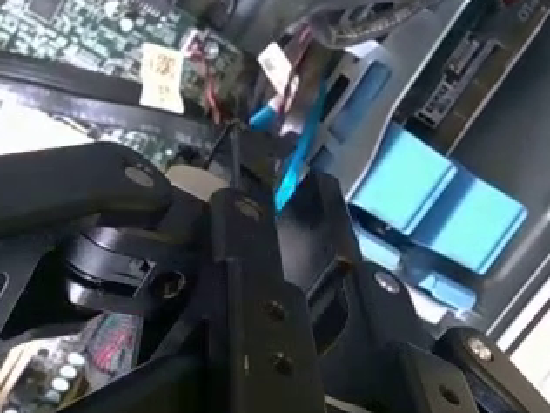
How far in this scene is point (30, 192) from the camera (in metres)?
0.092

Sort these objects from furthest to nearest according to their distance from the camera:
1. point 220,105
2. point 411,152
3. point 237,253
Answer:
point 220,105 → point 411,152 → point 237,253

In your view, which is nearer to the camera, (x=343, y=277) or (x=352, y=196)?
(x=343, y=277)

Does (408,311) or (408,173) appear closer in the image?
(408,311)

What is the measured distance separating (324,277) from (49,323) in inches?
1.96

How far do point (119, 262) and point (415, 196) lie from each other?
12.5cm

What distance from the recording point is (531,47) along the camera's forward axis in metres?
0.285

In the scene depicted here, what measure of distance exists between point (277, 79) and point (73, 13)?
0.099 metres

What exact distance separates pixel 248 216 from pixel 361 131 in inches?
4.41

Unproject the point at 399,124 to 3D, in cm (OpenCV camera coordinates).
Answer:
(3.7, -2.5, 20.9)

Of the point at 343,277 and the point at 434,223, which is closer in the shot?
the point at 343,277

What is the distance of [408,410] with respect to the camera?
88 millimetres

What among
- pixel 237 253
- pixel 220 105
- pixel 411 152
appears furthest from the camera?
pixel 220 105

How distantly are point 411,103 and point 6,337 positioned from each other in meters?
0.148

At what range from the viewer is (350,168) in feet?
0.705

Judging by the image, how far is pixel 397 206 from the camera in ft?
0.688

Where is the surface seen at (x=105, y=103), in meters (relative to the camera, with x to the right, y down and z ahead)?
(-0.045, -0.027, 0.180)

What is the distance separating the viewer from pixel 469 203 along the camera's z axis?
214mm

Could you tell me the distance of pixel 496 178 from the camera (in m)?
0.264

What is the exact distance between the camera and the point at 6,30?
296 millimetres

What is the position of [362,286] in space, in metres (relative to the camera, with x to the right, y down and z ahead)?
(0.015, 0.014, 0.119)

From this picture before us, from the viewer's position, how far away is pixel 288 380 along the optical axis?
8.1 cm

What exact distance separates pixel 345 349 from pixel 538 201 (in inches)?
6.08
